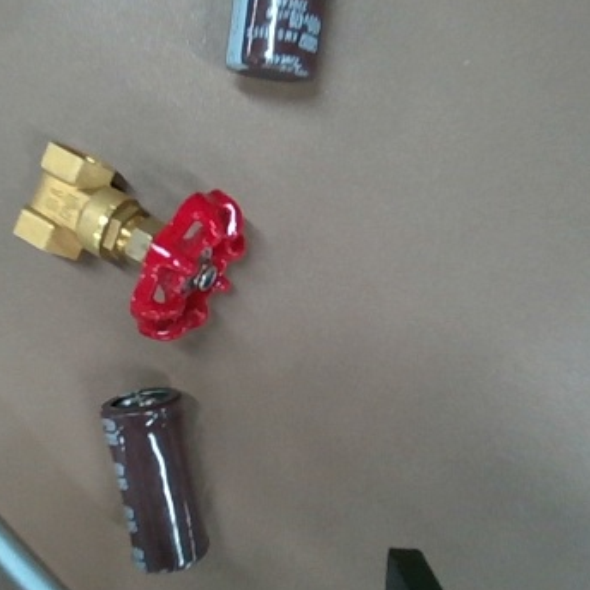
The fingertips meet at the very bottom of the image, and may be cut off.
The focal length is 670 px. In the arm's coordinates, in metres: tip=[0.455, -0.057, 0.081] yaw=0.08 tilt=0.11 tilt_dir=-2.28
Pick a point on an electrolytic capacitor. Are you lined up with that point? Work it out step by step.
Electrolytic capacitor: at (153, 481)
Going straight down, the gripper lands at: (224, 454)
Offset right in the image ≈ -0.022 m
Offset up in the image ≈ 0.000 m
Image right, in the arm's axes = (cos(yaw), sin(yaw)) = (cos(0.08), sin(0.08)) = (0.997, 0.080)
Image up, in the arm's axes = (-sin(yaw), cos(yaw)) = (-0.080, 0.997)
Move = offset right · image right + offset up · image up = -0.022 · (0.997, 0.080) + 0.000 · (-0.080, 0.997) = (-0.022, -0.002) m
Target = tip + move = (0.455, -0.057) + (-0.022, -0.002) = (0.433, -0.059) m
Length of the move = √((-0.022)² + (-0.002)²) = 0.022 m
Lined up (within 0.02 m)? 0.022 ≥ 0.02, so no
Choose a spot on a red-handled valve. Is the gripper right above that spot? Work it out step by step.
Red-handled valve: at (141, 240)
Going straight down, the gripper lands at: (224, 454)
Offset right in the image ≈ -0.021 m
Offset up in the image ≈ 0.083 m
Image right, in the arm's axes = (cos(yaw), sin(yaw)) = (cos(0.08), sin(0.08)) = (0.997, 0.080)
Image up, in the arm's axes = (-sin(yaw), cos(yaw)) = (-0.080, 0.997)
Move = offset right · image right + offset up · image up = -0.021 · (0.997, 0.080) + 0.083 · (-0.080, 0.997) = (-0.028, 0.081) m
Target = tip + move = (0.455, -0.057) + (-0.028, 0.081) = (0.427, 0.024) m
Length of the move = √((-0.028)² + 0.081²) = 0.086 m
Lined up (within 0.02 m)? 0.086 ≥ 0.02, so no
